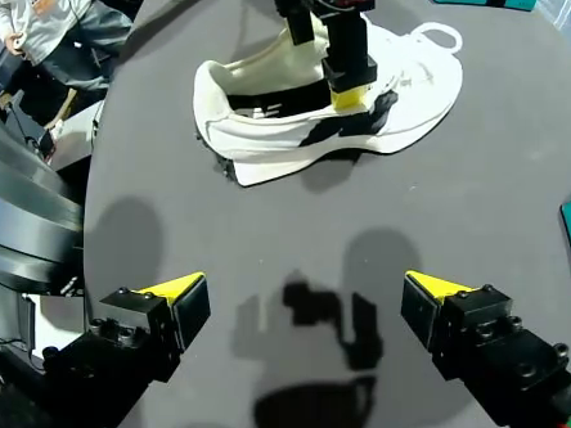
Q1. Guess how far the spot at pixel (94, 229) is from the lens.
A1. About 30.8 centimetres

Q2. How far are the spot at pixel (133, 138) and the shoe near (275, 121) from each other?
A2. About 25.0 centimetres

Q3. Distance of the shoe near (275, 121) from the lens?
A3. About 20.5 centimetres

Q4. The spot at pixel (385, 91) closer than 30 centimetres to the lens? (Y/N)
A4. Y

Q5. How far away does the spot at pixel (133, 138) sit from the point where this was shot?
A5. About 33.5 centimetres

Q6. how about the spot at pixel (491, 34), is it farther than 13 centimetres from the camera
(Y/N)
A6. Y

